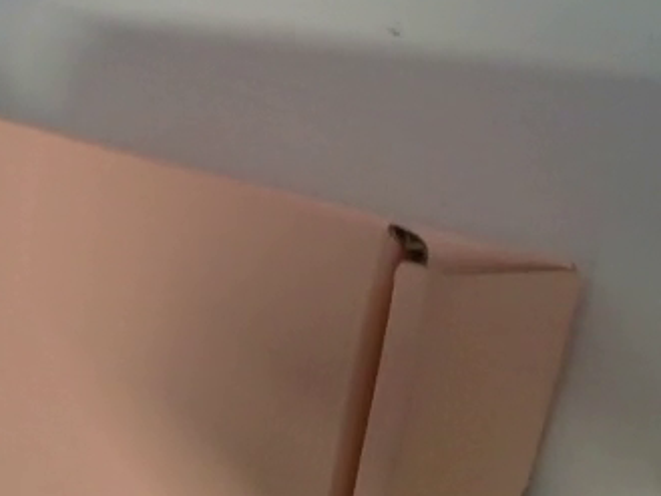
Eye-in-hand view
Q1. 0.2 metres — is point (x=232, y=438) closer than that to the camera?
(A) Yes
(B) No
A1. A

Q2. 0.1 metres — is point (x=23, y=27) closer than that to the camera?
(A) Yes
(B) No
A2. B

Q3. 0.07 metres — is point (x=211, y=302) closer than that to the camera?
(A) Yes
(B) No
A3. B

Q4. 0.2 metres — is point (x=217, y=306) closer than that to the camera?
(A) No
(B) Yes
A4. B

Q5. 0.2 metres — is point (x=565, y=77) closer than that to the camera?
(A) Yes
(B) No
A5. A

Q6. 0.04 metres — is point (x=334, y=308) closer than that to the camera?
(A) Yes
(B) No
A6. B

